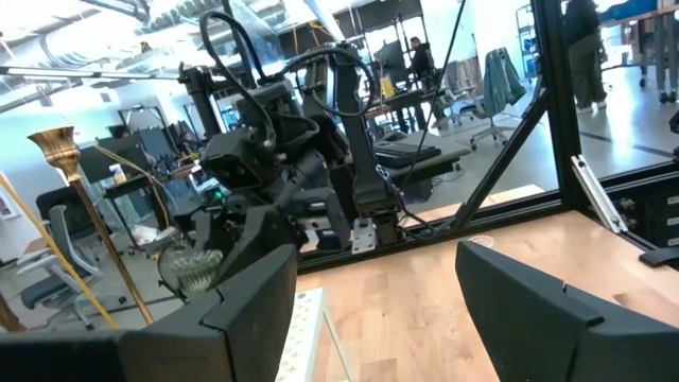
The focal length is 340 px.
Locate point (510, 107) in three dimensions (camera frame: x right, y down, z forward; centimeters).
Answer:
(189.5, -97.4, 383.7)

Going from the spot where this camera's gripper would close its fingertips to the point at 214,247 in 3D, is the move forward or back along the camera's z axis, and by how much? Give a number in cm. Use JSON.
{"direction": "forward", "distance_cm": 18.8}

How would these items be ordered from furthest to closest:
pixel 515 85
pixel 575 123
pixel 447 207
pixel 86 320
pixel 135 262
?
pixel 135 262 → pixel 515 85 → pixel 86 320 → pixel 447 207 → pixel 575 123

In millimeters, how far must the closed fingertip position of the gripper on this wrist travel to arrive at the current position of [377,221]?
612

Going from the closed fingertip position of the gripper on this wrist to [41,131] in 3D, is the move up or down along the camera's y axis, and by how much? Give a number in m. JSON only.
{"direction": "up", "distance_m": 0.070}

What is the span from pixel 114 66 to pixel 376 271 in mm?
5471

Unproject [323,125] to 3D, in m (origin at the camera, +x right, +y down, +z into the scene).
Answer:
(-0.023, -0.081, 0.406)

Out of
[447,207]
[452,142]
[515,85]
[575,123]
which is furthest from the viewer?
[515,85]

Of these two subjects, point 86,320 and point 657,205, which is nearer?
point 657,205

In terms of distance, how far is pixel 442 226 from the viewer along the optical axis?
0.697 meters

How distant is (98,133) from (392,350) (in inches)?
220.62

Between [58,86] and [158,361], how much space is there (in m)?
6.024

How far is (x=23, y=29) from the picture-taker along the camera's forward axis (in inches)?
144.50

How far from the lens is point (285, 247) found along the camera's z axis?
10.2 cm

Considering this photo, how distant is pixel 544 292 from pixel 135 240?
4930mm

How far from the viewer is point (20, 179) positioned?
4.348 metres

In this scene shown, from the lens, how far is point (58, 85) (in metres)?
4.517

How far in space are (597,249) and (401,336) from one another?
0.334 m

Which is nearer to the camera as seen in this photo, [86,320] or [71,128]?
[71,128]

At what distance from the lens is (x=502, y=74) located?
3616 mm

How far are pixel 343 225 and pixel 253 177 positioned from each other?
92mm

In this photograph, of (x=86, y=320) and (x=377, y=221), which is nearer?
(x=377, y=221)

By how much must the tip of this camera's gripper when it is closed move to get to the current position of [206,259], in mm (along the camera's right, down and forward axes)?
(-120, 34, 167)

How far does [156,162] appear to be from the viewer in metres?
4.358

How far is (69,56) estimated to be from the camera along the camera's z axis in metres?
4.029

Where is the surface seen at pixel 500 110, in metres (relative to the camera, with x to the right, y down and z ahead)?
(1.721, -0.909, 3.722)

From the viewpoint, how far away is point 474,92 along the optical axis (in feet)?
13.892
